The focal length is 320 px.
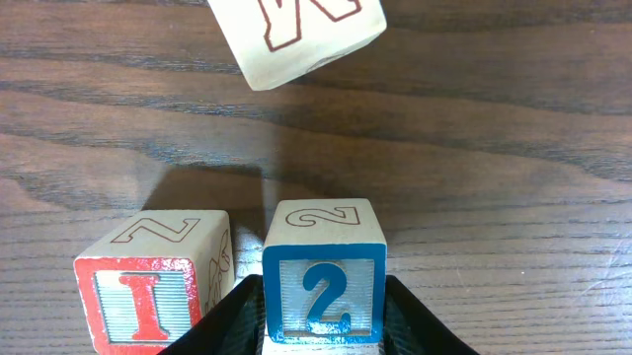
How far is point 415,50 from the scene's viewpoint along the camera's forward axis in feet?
0.297

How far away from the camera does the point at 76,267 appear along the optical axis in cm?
7.7

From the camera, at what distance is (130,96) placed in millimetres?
94

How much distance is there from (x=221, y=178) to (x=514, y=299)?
0.111 metres

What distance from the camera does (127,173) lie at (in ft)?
0.331

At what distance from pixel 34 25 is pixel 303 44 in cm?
8.3

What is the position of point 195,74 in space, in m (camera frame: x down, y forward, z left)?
(-0.030, 0.092, 0.036)

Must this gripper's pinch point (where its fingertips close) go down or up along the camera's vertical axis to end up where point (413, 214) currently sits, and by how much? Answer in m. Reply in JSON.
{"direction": "up", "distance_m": 0.022}

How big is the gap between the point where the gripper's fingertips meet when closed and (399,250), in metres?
0.032

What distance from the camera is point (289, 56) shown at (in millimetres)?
63

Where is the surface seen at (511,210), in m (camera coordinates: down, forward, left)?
(0.011, 0.104, -0.063)

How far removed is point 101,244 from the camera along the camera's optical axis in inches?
3.20

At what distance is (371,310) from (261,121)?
0.061 meters

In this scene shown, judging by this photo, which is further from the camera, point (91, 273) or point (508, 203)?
point (508, 203)

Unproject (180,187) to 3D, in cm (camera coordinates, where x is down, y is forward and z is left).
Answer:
(0.3, 10.2, 4.4)

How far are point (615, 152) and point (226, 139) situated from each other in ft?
0.396

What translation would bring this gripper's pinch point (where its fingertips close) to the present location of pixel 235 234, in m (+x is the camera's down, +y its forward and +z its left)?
(-0.015, 0.012, 0.027)

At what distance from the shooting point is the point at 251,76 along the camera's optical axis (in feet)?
0.211

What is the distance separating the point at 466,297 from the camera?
0.374 ft

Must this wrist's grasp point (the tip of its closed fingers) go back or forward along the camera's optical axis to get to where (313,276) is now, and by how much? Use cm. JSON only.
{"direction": "back", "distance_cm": 1.9}

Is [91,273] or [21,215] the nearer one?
[91,273]

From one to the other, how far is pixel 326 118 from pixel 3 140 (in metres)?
0.100

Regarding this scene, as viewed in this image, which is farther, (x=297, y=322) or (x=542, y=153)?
(x=542, y=153)

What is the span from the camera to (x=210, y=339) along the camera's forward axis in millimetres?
59

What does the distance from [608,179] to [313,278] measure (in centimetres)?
10.0
